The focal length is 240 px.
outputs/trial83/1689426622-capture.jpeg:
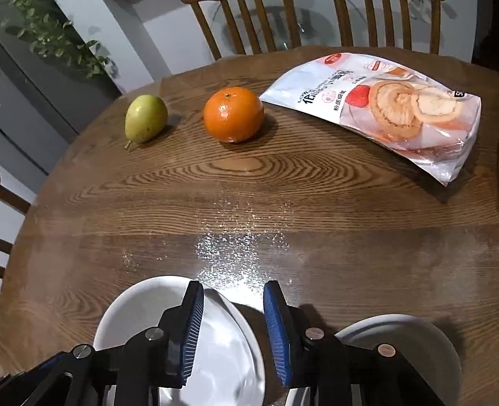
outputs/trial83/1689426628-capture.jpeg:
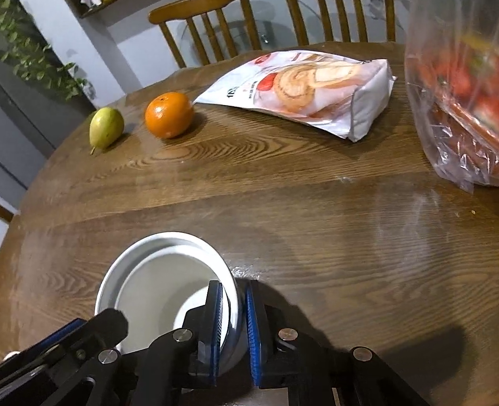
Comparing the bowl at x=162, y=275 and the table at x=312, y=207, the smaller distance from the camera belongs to the bowl.
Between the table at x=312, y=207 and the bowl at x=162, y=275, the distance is 121 mm.
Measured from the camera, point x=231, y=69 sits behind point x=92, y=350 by 293 mm.
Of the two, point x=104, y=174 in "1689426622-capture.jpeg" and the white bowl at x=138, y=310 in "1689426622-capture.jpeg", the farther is point x=104, y=174 in "1689426622-capture.jpeg".
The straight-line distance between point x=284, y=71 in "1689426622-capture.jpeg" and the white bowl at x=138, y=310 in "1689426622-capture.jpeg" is 339 mm.
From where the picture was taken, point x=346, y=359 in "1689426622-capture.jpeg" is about 62 mm away.
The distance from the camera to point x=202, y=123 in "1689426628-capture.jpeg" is 292 mm.
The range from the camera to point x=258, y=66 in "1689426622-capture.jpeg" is 340 mm.
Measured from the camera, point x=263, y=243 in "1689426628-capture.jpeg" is 179 mm away.
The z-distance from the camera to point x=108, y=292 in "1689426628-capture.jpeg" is 117 mm.
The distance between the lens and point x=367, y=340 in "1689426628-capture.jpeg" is 122 mm.
